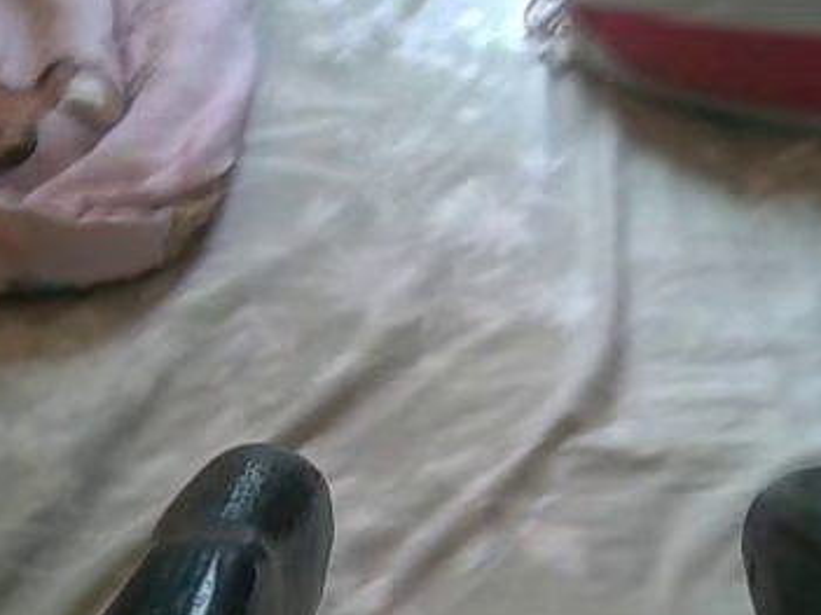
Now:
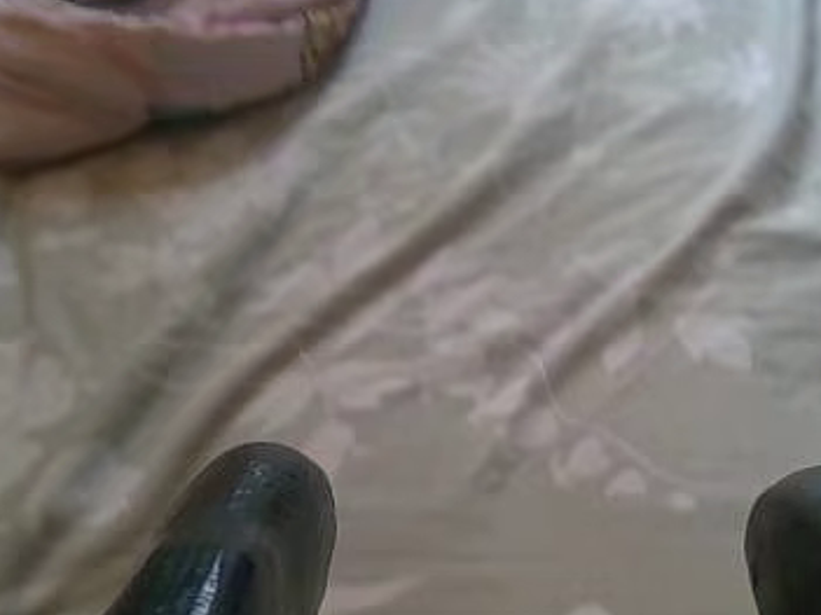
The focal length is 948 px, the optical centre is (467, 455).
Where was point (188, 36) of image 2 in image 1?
[61, 222]
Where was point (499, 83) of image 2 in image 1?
[353, 285]
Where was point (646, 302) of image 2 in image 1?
[493, 509]
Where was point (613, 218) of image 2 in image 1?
[461, 426]
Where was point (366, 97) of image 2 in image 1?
[227, 286]
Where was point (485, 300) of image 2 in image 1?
[346, 498]
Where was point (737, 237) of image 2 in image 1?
[570, 451]
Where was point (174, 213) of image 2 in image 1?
[31, 389]
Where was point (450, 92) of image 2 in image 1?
[307, 290]
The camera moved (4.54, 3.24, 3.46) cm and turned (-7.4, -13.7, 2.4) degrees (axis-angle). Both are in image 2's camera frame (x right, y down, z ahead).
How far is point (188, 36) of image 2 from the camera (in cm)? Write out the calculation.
Match in image 1: (61, 222)
Lens distortion: small
With the camera's turn undone = (61, 222) rotated by (7.4, 13.7, -2.4) degrees = (287, 121)
Shift in x = 287 - 188 = 99 px
Pixels from centre = 287 - 467 = -180 px
Depth = (focal length * move right - pixels from centre * move ahead) / shift = (948 * 4.54 - (-180) * 3.46) / 99 = (4303.92 - (-622.8)) / 99 = 4926.72 / 99 = 49.8 cm
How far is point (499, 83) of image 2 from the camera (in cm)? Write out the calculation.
Match in image 1: (353, 285)
Lens distortion: small
With the camera's turn undone = (353, 285) rotated by (7.4, 13.7, -2.4) degrees = (571, 155)
Shift in x = 571 - 499 = 72 px
Pixels from centre = 571 - 467 = 104 px
Depth = (focal length * move right - pixels from centre * move ahead) / shift = (948 * 4.54 - 104 * 3.46) / 72 = (4303.92 - 359.84) / 72 = 3944.08 / 72 = 54.8 cm
